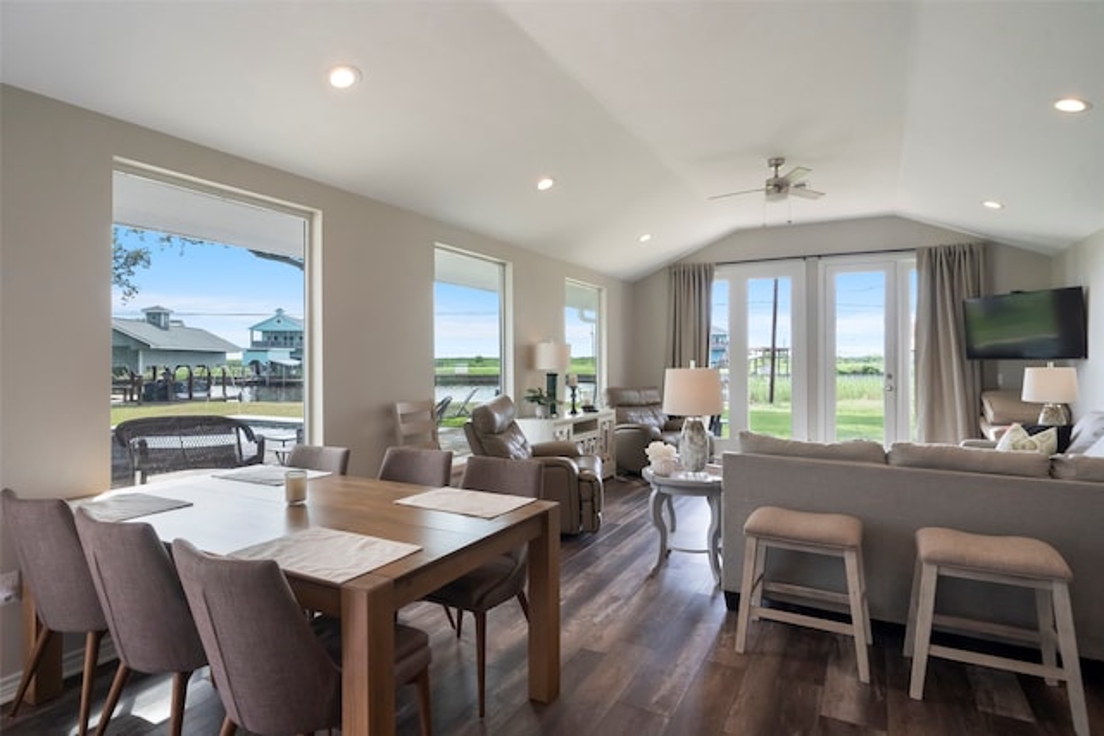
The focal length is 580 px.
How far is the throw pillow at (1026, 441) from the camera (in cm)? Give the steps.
Endpoints: (997, 441), (1057, 446)
Physical size ≈ 34.3 cm
Size in the image = sqrt((1057 - 997)^2 + (446 - 441)^2) = 60 px
Distance = focal length * physical size / size in the image = 580 * 34.3 / 60 = 331.6 cm
